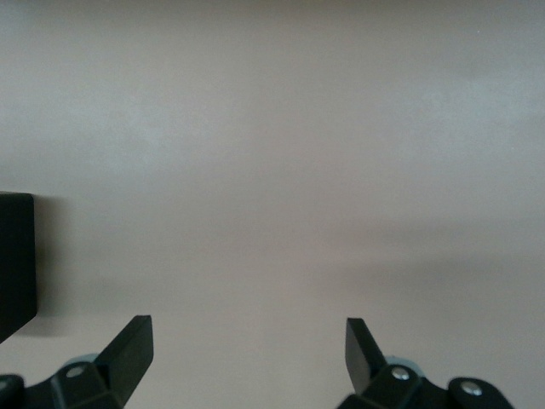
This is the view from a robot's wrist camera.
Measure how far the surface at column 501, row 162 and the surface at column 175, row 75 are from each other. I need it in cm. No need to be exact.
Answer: 55
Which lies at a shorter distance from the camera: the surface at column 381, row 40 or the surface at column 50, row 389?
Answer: surface at column 50, row 389
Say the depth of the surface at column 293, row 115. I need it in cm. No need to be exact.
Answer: 54
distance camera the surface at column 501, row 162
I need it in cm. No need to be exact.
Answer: 54
